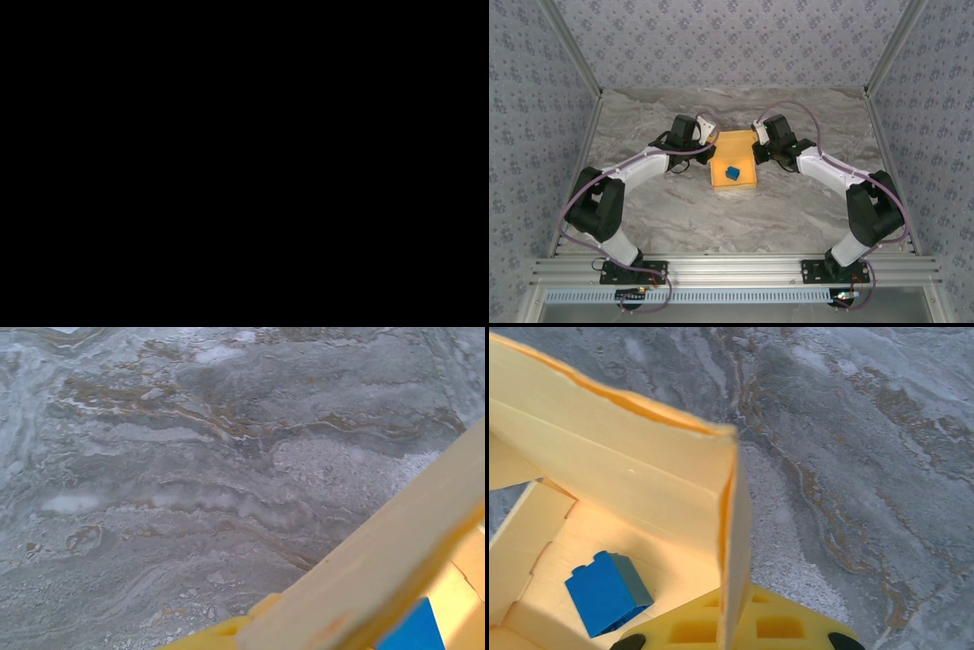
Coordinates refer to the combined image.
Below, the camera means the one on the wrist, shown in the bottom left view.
Input: Operator question: is the blue block located at <410, 636> on the right of the gripper?
Output: yep
Input: Given the gripper's current pointing direction, how far ahead of the fingertips is the blue block located at <410, 636> (centimeters)? No need to be exact. Say it as you would aloud.
Output: five centimetres
Input: Seen from my wrist camera, is the blue block located at <410, 636> above or below my line, and how far (centimeters)? No need to be exact. Say it as you would aloud.
Output: six centimetres down
